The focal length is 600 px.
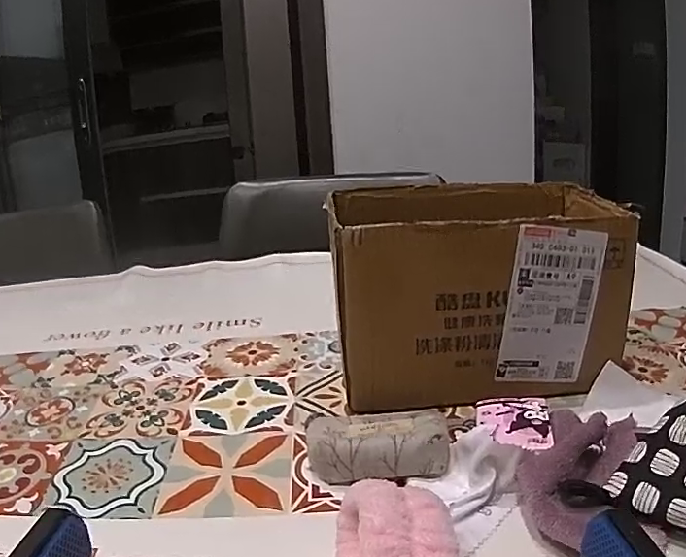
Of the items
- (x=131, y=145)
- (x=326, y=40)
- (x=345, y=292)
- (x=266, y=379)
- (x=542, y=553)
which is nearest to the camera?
(x=542, y=553)

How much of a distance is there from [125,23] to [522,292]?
12.283ft

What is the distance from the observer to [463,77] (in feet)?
5.229

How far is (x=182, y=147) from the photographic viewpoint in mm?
3469

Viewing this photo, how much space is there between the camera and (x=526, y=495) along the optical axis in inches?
12.49

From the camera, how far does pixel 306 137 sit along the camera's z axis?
5.501ft

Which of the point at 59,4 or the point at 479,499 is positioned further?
the point at 59,4

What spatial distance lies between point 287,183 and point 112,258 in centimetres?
31.3

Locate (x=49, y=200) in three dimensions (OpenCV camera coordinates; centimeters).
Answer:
(-95.4, -27.5, 178.0)

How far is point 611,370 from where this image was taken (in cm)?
44.8

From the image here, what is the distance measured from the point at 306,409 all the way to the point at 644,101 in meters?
3.115

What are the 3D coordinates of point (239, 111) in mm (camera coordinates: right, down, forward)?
(-329, -544, 1857)

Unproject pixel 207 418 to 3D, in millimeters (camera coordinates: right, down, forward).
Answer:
(-110, 112, 466)

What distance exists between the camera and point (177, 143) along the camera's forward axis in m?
3.460

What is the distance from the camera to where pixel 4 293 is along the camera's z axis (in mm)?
850

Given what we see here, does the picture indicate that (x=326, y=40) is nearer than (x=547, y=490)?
No

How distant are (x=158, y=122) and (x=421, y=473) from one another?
147.62 inches

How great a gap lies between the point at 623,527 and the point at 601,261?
36.2 centimetres

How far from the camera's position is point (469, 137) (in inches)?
64.85

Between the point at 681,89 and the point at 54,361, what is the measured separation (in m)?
2.862

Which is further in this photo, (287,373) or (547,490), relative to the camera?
(287,373)

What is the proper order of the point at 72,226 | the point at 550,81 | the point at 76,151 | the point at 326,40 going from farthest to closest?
the point at 550,81, the point at 76,151, the point at 326,40, the point at 72,226

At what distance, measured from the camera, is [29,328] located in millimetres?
689
